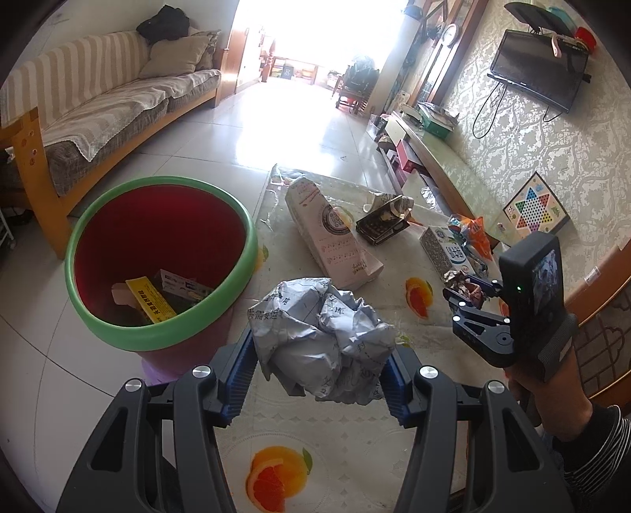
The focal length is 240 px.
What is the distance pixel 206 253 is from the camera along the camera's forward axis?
365 millimetres

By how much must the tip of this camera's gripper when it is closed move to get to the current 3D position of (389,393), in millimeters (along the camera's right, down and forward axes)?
(28, 14, -50)

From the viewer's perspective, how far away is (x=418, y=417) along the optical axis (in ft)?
0.198

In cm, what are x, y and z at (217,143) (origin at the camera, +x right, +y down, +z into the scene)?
(-62.1, -77.6, 129.9)

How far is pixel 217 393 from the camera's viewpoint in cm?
6.8

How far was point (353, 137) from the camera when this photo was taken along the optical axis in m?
2.026

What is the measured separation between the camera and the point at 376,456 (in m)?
0.173

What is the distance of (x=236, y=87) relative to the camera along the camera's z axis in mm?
2080

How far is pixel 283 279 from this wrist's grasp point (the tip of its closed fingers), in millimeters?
151

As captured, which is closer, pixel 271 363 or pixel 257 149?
pixel 271 363

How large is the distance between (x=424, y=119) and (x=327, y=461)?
2069mm

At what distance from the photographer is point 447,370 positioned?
0.838 ft

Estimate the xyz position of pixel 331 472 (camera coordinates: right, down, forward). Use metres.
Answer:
(0.014, 0.183, 0.157)

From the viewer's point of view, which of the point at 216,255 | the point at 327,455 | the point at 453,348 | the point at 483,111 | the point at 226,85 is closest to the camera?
the point at 327,455

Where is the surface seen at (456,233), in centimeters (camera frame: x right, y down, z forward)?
(30.6, -7.1, 46.1)

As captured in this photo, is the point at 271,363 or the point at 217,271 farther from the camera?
the point at 217,271

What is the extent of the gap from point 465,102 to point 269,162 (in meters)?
1.529

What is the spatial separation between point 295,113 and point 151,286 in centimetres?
235.6

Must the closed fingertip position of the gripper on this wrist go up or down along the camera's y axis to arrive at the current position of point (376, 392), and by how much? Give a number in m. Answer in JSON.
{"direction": "down", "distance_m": 0.020}

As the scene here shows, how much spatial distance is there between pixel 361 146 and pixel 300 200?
1.906 m

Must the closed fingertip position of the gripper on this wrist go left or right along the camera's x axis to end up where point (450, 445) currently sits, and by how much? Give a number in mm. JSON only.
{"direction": "right", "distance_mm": 35}

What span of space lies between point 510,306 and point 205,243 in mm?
398

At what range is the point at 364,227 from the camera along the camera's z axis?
362 millimetres

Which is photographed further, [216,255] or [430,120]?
[430,120]

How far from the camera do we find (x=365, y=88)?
2.439 m

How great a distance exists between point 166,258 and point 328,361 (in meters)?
0.381

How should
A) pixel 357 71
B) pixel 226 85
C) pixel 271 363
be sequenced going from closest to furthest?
pixel 271 363 < pixel 226 85 < pixel 357 71
